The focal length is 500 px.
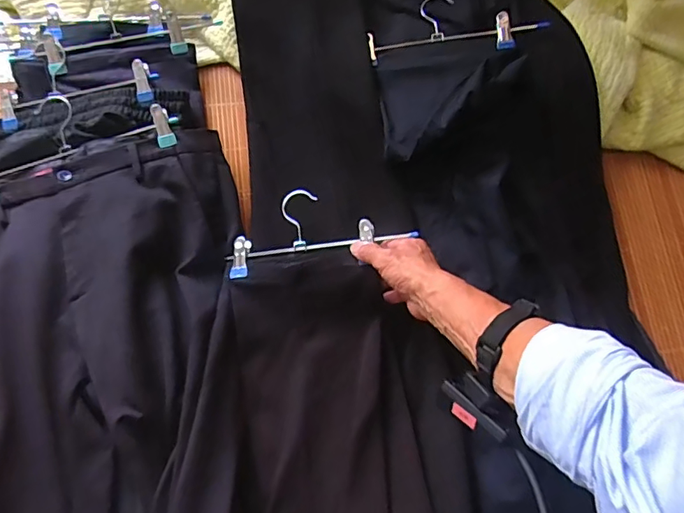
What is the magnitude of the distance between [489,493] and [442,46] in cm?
57.0

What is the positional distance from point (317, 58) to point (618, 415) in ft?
1.869

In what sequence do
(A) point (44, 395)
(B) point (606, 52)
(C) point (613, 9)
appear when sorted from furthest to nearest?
(C) point (613, 9) → (B) point (606, 52) → (A) point (44, 395)

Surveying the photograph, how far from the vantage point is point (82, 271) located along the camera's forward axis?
23.75 inches

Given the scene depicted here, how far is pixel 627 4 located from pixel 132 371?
2.736 ft

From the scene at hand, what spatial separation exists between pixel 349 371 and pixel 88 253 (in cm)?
34.4

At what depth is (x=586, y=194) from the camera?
68.5 centimetres

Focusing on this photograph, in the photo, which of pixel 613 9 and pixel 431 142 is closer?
pixel 431 142

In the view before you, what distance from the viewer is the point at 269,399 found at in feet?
1.969

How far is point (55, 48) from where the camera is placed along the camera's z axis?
2.252 feet

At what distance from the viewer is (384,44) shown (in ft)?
2.299

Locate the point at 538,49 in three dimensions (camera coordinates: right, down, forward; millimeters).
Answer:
(259, -272, 646)

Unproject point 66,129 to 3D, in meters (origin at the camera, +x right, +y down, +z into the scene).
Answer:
(-0.363, -0.167, 0.654)

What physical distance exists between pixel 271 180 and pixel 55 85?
0.329 meters

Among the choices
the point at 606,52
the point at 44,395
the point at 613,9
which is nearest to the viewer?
the point at 44,395

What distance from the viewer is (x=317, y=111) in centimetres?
67.5

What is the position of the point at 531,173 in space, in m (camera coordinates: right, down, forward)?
(0.251, -0.111, 0.655)

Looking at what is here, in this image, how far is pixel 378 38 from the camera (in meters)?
0.703

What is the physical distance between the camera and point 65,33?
2.264 feet

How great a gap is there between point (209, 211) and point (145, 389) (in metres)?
0.228

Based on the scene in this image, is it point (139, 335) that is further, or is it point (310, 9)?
point (310, 9)

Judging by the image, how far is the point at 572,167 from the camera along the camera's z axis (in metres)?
0.674

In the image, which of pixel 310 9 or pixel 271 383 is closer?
pixel 271 383
